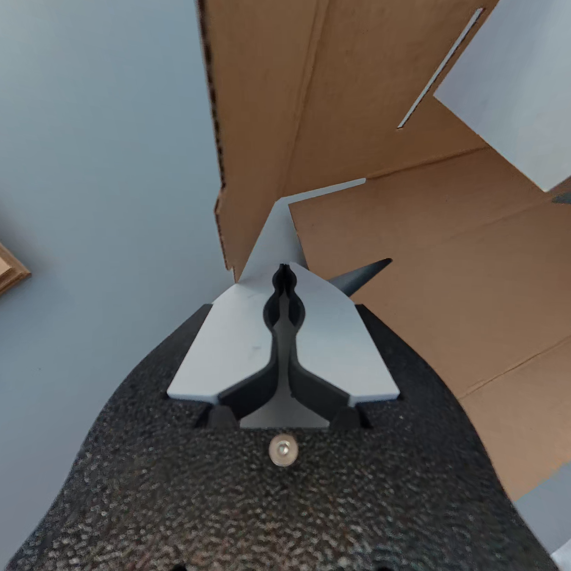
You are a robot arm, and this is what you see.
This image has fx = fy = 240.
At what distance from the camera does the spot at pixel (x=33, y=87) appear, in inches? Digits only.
4.6
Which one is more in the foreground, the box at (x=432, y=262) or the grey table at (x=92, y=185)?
grey table
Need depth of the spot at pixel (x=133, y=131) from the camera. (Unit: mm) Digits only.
127
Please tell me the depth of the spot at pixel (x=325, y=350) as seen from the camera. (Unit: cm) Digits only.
7.5
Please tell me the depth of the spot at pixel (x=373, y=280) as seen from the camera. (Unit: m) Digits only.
0.152
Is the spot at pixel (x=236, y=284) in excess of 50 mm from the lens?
yes
